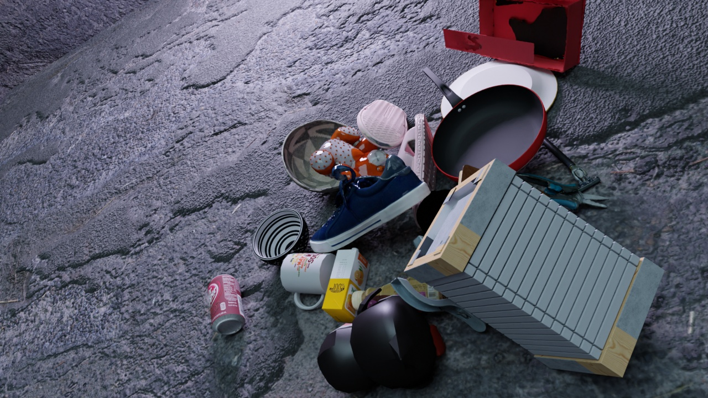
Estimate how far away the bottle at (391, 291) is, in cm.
84.5
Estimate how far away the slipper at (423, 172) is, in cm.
96.8
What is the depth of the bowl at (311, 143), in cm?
110.0
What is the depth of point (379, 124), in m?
1.031
